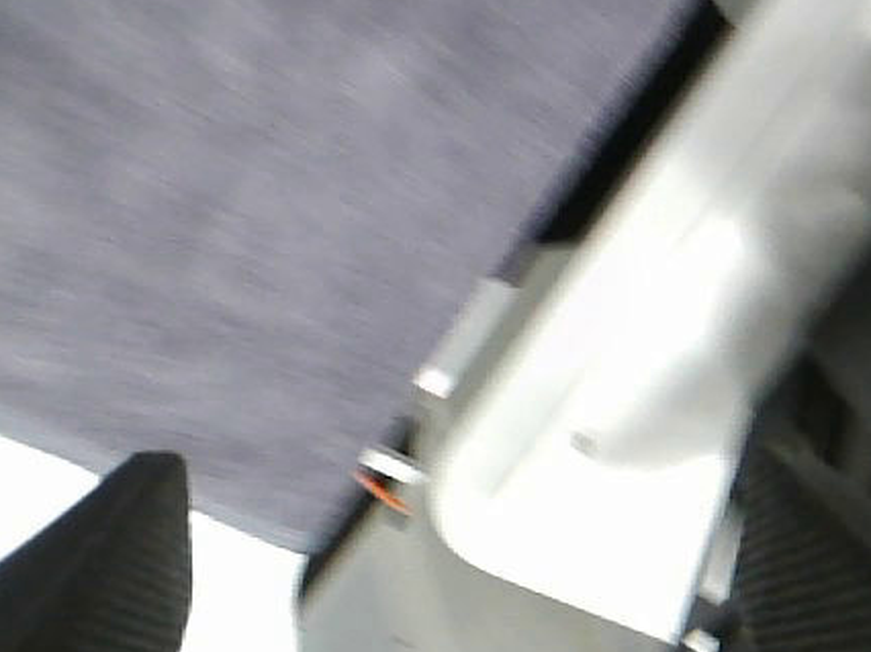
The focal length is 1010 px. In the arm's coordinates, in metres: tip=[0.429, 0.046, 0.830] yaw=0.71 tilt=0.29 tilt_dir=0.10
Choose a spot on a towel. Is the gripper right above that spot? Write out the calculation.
Towel: pixel (223, 121)
Going straight down, the gripper lands at: (346, 178)
Gap right in the picture ≈ -0.023 m
Gap up in the picture ≈ 0.015 m
Picture right, in the arm's axes = (cos(yaw), sin(yaw)) = (cos(0.71), sin(0.71)) = (0.758, 0.652)
Picture up, in the arm's axes = (-sin(yaw), cos(yaw)) = (-0.652, 0.758)
Move = gap right · picture right + gap up · picture up = -0.023 · (0.758, 0.652) + 0.015 · (-0.652, 0.758) = (-0.027, -0.004) m
Target = tip + move = (0.429, 0.046) + (-0.027, -0.004) = (0.402, 0.042) m
Length of the move = √((-0.027)² + (-0.004)²) = 0.027 m
Lined up (within 0.02 m)? 0.027 ≥ 0.02, so no
